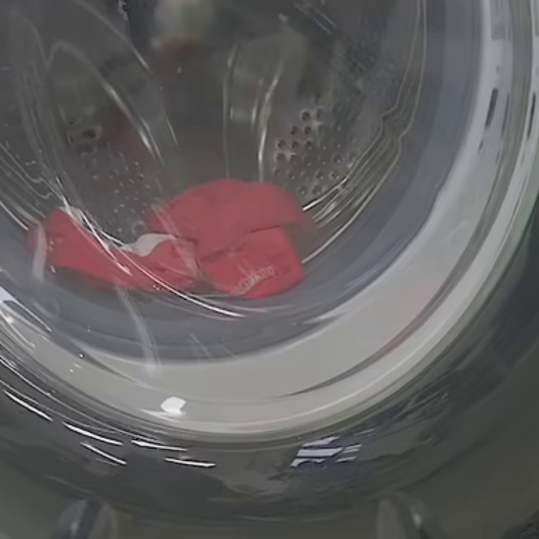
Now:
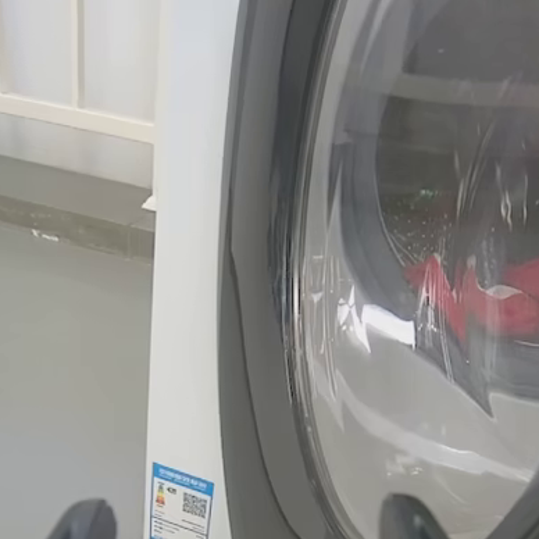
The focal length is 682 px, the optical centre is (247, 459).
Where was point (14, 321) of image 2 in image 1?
out of view
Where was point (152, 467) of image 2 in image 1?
out of view
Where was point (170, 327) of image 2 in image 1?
out of view
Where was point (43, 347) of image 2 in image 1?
out of view
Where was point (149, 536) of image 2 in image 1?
out of view
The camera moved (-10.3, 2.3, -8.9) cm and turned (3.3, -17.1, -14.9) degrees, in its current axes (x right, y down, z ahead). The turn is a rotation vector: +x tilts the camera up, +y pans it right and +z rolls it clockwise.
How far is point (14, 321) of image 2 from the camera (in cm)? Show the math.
In image 1: out of view, so can't triangulate
Depth by eye ≈ 116.8 cm
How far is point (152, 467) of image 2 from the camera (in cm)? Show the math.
In image 1: out of view, so can't triangulate
Depth by eye ≈ 68.3 cm
